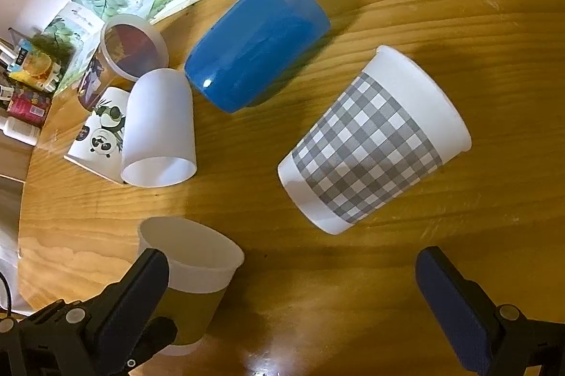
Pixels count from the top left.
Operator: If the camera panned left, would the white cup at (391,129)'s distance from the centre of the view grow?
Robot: yes
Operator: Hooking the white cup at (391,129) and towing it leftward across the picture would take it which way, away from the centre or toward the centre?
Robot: toward the centre
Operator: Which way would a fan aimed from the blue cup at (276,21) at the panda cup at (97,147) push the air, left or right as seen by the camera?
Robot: left
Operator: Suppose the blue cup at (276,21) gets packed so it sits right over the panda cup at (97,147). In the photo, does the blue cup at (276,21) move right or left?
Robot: left
